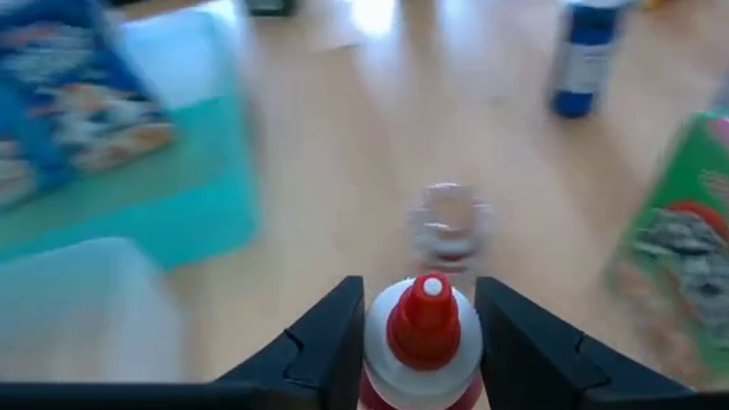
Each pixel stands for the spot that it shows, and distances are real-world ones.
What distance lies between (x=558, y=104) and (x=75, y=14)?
1.039 ft

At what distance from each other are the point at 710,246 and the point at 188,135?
35.2cm

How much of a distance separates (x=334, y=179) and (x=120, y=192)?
0.548ft

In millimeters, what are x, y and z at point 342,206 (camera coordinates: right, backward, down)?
(-14, -303, 1)

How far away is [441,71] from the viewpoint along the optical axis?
0.370 metres

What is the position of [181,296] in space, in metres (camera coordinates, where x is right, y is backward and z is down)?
(-0.114, -0.280, 0.057)

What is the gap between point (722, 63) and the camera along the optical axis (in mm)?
325

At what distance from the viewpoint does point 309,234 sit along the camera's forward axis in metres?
0.293

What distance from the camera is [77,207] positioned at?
34.2 centimetres

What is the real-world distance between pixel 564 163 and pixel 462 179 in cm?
6.7

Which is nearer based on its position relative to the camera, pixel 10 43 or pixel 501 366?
pixel 501 366

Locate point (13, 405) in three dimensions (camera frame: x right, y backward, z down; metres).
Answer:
(-0.028, -0.035, 0.016)

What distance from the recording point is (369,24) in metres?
0.428

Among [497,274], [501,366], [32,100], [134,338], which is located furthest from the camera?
[32,100]

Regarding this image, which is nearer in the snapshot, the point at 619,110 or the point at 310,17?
the point at 619,110

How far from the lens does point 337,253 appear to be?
281 millimetres

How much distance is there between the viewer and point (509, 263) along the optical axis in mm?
257

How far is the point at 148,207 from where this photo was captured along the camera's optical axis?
0.242 m

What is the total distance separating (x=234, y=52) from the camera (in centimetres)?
43.7

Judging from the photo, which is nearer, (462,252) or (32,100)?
(462,252)

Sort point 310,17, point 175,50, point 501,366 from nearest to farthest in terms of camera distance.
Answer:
1. point 501,366
2. point 175,50
3. point 310,17

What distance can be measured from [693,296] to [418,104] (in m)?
0.230

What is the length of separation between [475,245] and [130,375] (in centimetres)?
16.4
